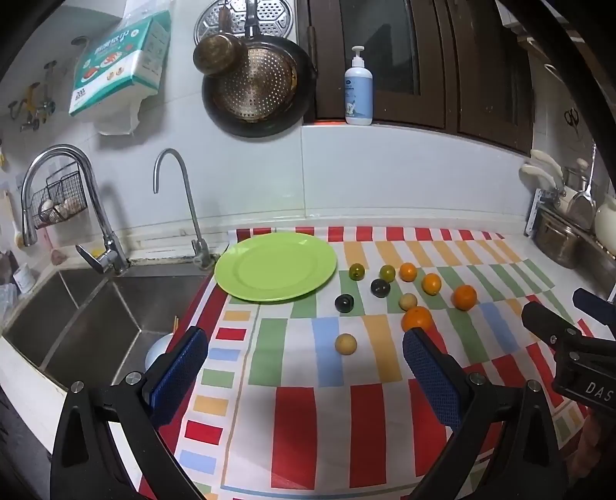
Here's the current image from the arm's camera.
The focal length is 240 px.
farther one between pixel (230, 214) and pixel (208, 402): pixel (230, 214)
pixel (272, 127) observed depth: 40.0cm
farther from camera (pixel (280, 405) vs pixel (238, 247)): pixel (238, 247)
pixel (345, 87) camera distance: 39.3cm
